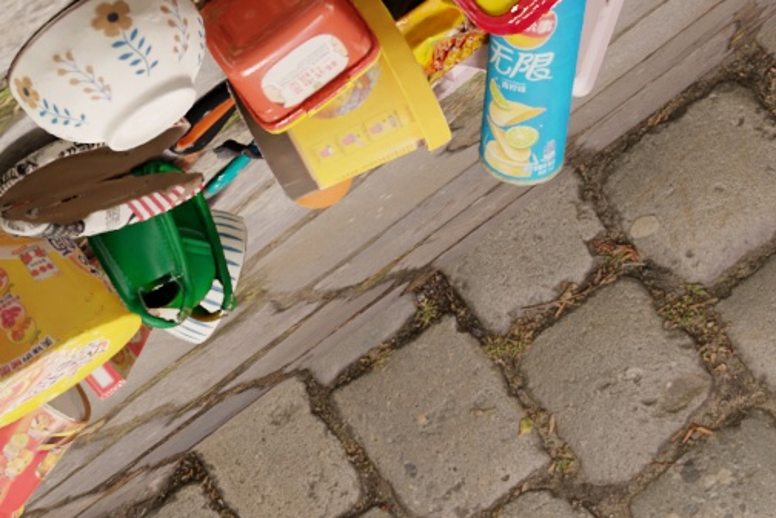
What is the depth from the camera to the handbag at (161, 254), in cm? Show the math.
Edges: (136, 168), (225, 313)
Physical size across the line of sight ≈ 12.7 cm
Apparent size = sqrt((225 - 136)^2 + (313 - 168)^2) = 170 px
Focal length ≈ 1410 px
Distance from the camera = focal length * physical size / apparent size = 1410 * 12.7 / 170 = 105.3 cm
